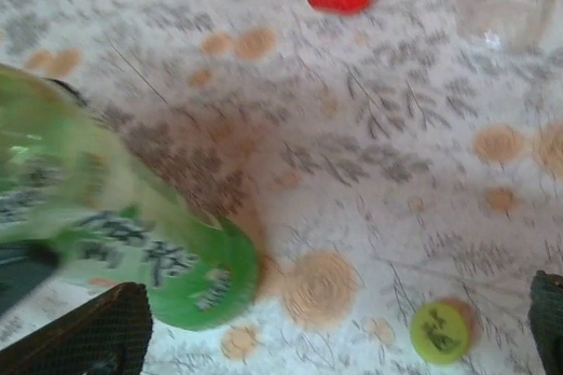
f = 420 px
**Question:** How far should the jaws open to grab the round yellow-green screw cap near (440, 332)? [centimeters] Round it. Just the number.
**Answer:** 3

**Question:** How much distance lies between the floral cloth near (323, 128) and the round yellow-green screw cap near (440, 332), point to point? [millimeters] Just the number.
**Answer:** 156

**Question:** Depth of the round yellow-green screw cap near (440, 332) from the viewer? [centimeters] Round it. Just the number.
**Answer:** 21

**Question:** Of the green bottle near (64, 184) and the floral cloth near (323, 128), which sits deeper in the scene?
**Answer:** floral cloth

